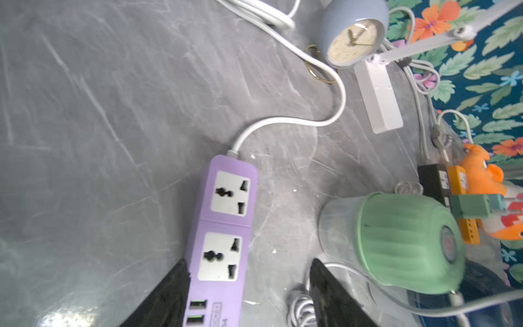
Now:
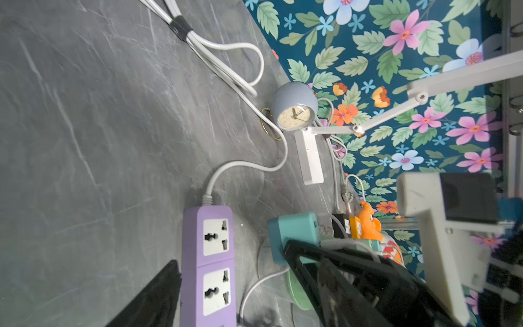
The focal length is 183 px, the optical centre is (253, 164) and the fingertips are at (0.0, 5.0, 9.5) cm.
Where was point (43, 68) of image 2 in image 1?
[67, 59]
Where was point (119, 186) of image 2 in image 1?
[157, 164]
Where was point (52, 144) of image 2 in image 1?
[91, 132]
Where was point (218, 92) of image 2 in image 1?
[247, 39]
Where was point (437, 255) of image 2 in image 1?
out of view
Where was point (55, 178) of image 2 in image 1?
[100, 163]
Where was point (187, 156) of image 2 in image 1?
[221, 122]
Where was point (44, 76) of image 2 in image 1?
[70, 67]
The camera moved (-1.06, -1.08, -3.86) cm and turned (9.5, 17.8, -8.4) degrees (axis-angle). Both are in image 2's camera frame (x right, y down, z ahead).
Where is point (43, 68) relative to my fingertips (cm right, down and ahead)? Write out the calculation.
Match in image 1: (67, 59)
Lens distortion: small
Without the rotation = (67, 59) rotated by (-9.5, -17.8, 8.4) degrees = (-42, 19)
Shift in x = -42 - 43 = -85 px
Pixels from centre = -42 - 253 = -295 px
Depth = (focal length · move right - pixels from centre · move ahead) / shift = (183 · (-1.06) - (-295) · (-3.86)) / (-85) = (-193.98 - 1138.7) / (-85) = -1332.68 / (-85) = 15.7 cm
Right of the camera ≈ -18.0 cm
Down from the camera ≈ -7.8 cm
From the fingertips = (right, down, depth) - fingertips = (-18.0, -7.8, 15.7) - (0.0, 5.0, 9.5) = (-18.0, -12.8, 6.2) cm
Between the fingers? no
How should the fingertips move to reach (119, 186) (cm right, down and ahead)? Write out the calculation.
Match in image 1: (157, 164)
Lens distortion: small
Without the rotation = (157, 164) rotated by (-9.5, -17.8, 8.4) degrees = (65, 176)
Shift in x = 65 - 119 = -54 px
Pixels from centre = 65 - 253 = -188 px
Depth = (focal length · move right - pixels from centre · move ahead) / shift = (183 · (-1.06) - (-188) · (-3.86)) / (-54) = (-193.98 - 725.68) / (-54) = -919.66 / (-54) = 17.0 cm
Right of the camera ≈ -12.4 cm
Down from the camera ≈ 1.9 cm
From the fingertips = (right, down, depth) - fingertips = (-12.4, 1.9, 17.0) - (0.0, 5.0, 9.5) = (-12.4, -3.1, 7.5) cm
Between the fingers? no
